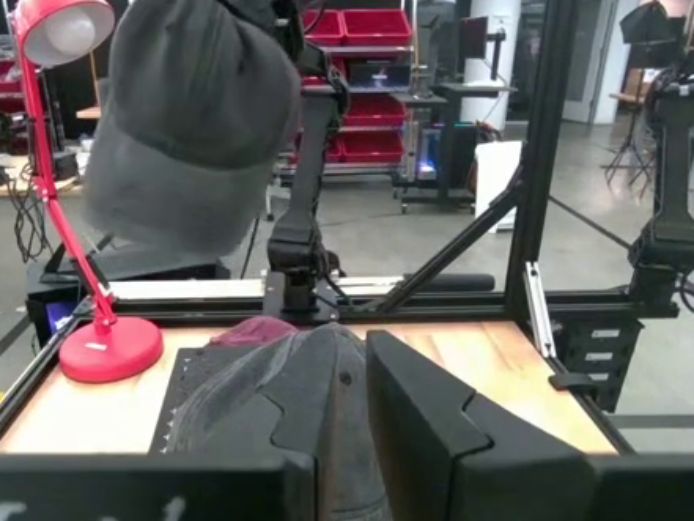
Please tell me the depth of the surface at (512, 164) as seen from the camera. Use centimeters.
About 362.8 cm.
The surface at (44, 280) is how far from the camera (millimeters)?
About 1303 mm.
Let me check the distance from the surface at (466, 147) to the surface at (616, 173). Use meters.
About 2.109 m.
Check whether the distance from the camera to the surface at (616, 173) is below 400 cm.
Nope.
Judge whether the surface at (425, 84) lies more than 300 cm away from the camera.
Yep.
